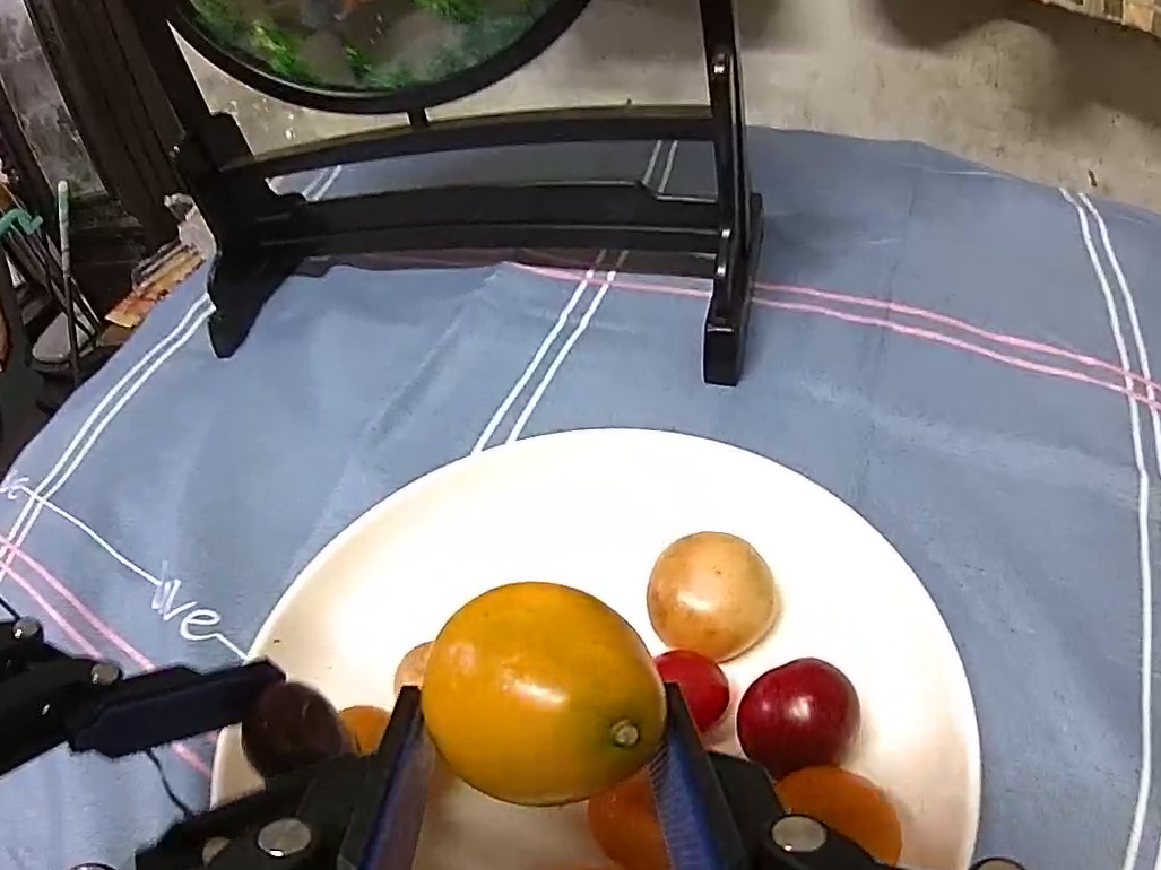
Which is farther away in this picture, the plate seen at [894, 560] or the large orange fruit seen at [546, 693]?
The plate.
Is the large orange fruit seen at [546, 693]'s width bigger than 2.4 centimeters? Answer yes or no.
Yes.
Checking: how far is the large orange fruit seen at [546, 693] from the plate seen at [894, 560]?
About 6.6 inches.
